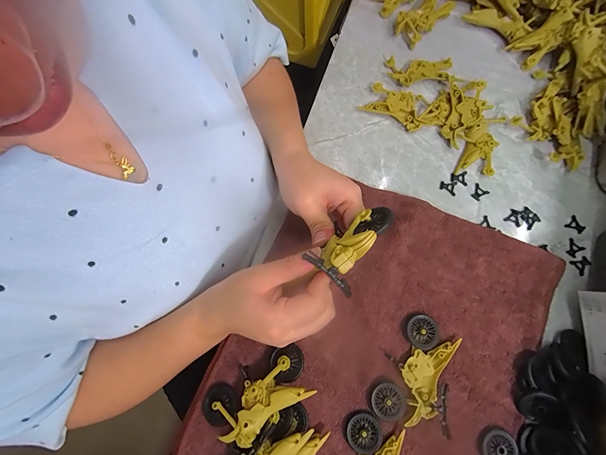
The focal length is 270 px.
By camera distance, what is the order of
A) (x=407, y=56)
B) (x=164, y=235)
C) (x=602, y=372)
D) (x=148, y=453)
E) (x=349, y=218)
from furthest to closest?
(x=148, y=453), (x=407, y=56), (x=602, y=372), (x=349, y=218), (x=164, y=235)

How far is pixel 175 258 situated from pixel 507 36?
0.570 meters

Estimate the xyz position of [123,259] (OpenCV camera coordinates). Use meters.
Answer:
(-0.133, 0.024, 0.202)

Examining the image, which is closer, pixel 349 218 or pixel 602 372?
pixel 349 218

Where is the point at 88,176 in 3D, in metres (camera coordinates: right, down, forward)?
(-0.135, -0.032, 0.172)

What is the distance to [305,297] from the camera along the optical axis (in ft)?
0.692

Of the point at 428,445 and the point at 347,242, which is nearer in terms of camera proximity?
the point at 347,242

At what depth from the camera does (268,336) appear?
0.208 metres

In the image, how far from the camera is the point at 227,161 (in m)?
0.250

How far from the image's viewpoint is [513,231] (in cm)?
35.3

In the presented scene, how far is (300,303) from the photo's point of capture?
0.209 m

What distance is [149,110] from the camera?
0.628 feet

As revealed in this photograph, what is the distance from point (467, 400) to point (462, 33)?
1.764 feet

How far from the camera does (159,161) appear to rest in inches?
7.98

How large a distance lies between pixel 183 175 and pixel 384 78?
0.345 meters

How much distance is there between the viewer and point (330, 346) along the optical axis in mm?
316

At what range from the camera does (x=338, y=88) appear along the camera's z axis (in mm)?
413

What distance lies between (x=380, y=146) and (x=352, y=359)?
28.1 cm

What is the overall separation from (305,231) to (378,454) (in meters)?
0.254

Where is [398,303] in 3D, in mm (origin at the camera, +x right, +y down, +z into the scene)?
(116, 92, 329)

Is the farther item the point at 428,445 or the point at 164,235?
the point at 428,445

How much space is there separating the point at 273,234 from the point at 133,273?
175 mm

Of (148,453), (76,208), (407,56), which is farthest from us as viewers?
(148,453)
